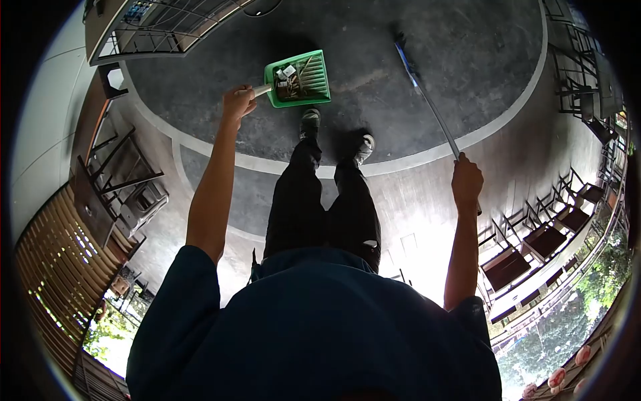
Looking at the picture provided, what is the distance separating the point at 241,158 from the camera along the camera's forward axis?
1.262 meters

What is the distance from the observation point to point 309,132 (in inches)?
43.50

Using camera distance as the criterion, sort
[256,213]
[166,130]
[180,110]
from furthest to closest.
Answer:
[256,213], [166,130], [180,110]

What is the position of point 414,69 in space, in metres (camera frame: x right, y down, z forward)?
(0.497, -0.742, 0.900)

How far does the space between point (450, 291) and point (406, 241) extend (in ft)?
6.053

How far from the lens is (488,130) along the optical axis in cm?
104.8

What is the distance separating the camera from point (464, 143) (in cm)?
109.9

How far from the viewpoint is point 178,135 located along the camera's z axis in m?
1.196

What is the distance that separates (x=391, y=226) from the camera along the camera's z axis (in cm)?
191.7

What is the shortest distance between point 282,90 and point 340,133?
41.2 cm

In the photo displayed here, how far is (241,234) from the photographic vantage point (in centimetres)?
190.2

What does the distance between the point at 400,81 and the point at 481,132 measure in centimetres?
69.4

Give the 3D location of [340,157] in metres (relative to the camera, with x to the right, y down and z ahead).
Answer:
(0.087, -0.250, 1.142)

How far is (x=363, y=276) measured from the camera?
1.026ft

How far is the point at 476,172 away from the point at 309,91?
36.86 inches

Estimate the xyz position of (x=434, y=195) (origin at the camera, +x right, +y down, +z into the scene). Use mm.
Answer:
(1012, -59, 1727)

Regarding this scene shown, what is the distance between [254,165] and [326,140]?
49.9 cm

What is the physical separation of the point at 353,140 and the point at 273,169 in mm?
526

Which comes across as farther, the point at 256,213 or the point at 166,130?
the point at 256,213

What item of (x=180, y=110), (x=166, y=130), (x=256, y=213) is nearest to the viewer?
(x=180, y=110)

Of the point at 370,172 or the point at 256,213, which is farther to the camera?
the point at 256,213

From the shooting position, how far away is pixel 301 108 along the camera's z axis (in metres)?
1.097
